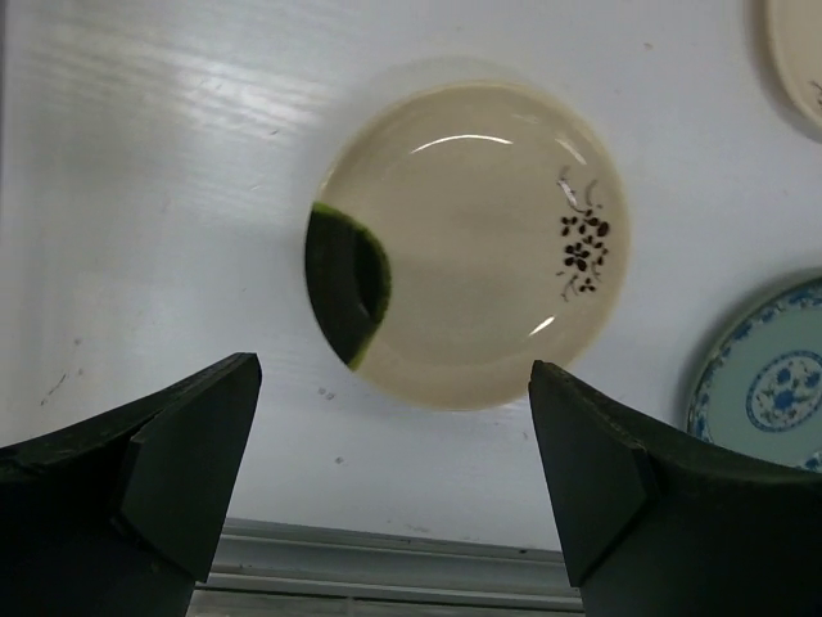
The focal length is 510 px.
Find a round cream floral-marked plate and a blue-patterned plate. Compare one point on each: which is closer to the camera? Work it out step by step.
Round cream floral-marked plate: at (466, 241), depth ≈ 24.3 cm
Blue-patterned plate: at (754, 405), depth ≈ 29.6 cm
Depths: 24.3 < 29.6
Closer to the camera: round cream floral-marked plate
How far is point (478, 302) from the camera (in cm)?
25.4
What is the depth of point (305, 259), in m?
0.222
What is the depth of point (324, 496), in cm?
27.8
